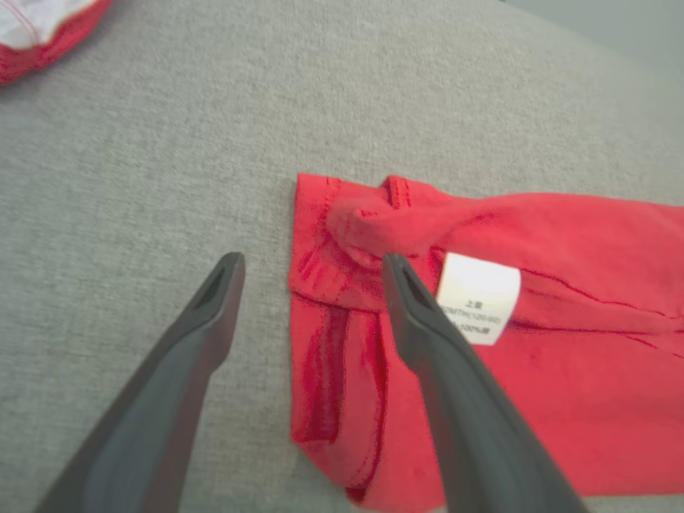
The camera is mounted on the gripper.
farther object (point (313, 85) | point (127, 206)):
point (313, 85)
point (1, 262) camera distance (inches):
4.1
farther from viewpoint point (651, 491) vs point (354, 219):
point (651, 491)
point (167, 301) vs point (582, 402) farther:
point (582, 402)
measured distance point (313, 85) to point (1, 262) (inches):
6.0
true distance point (127, 206) to point (167, 301) (inches):
1.6
est. distance point (582, 402) to point (651, 491) (inches):
2.3
